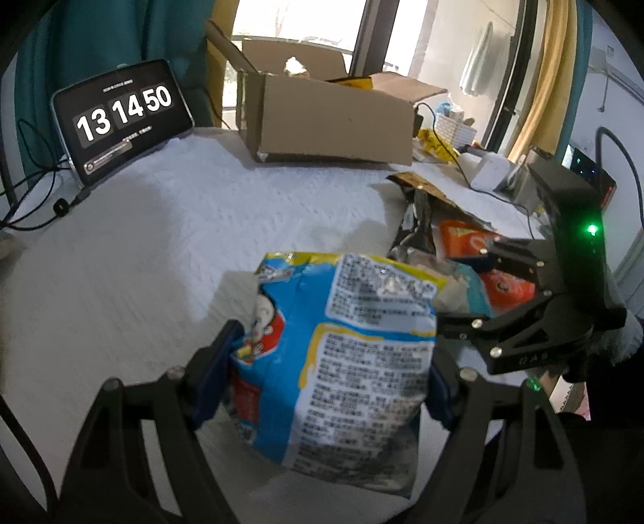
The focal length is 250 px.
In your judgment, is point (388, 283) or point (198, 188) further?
point (198, 188)

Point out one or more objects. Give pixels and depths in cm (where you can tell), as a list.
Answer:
- tablet clock [120, 116]
- basket [454, 124]: 50.5 cm
- white cloth [161, 250]: 17.6 cm
- white adapter [490, 173]: 40.3 cm
- open cardboard box [330, 116]: 29.5 cm
- metal cup [527, 177]

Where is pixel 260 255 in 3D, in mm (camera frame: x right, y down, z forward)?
(-48, -5, 197)

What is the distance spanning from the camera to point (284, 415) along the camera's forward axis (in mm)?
76

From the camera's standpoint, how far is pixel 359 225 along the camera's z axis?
0.26 m

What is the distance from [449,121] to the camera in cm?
51.3

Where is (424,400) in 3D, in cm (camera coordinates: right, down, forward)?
(4.1, 5.4, 7.9)

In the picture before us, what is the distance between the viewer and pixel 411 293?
0.10 metres

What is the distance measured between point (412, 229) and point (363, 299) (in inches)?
6.58

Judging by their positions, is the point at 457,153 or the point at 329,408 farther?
the point at 457,153

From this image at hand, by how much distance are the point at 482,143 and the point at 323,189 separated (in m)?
1.16

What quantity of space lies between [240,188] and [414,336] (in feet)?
0.82

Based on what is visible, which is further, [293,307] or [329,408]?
[293,307]

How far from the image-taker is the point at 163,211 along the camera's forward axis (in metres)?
0.21

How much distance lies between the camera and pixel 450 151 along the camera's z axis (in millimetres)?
449

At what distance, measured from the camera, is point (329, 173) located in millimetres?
347

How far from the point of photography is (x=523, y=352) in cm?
9.6

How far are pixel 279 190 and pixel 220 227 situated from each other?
97 mm
